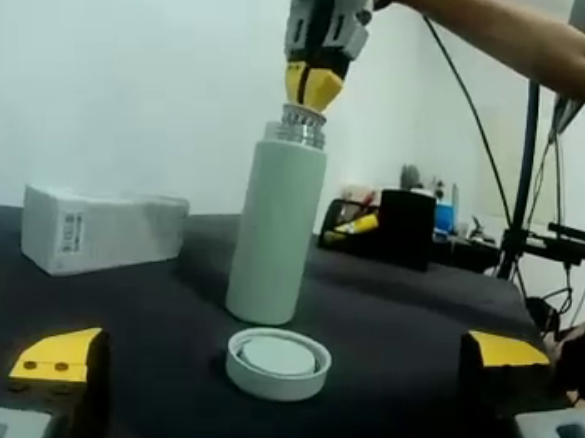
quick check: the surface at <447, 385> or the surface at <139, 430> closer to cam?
surface at <139, 430>

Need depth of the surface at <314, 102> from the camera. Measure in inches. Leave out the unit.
11.2

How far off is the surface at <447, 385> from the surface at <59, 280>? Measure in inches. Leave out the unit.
12.3

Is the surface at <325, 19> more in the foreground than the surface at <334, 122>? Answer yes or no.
yes

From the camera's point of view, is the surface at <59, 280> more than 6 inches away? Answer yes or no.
yes

